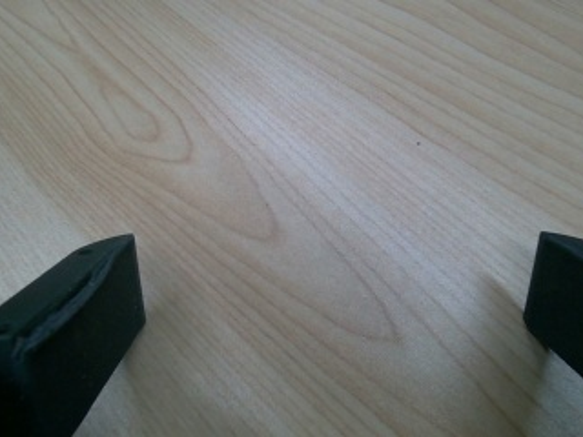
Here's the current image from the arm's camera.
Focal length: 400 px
Now determine: the point at (x=347, y=303) or the point at (x=59, y=124), which is farther from the camera?
A) the point at (x=59, y=124)
B) the point at (x=347, y=303)
A)
For this image, determine the depth of the point at (x=44, y=397).
A) 3.0cm
B) 5.8cm
B)
Can you tell how far the point at (x=95, y=121) is from the camera?
A) 7.6cm
B) 14.5cm
B)
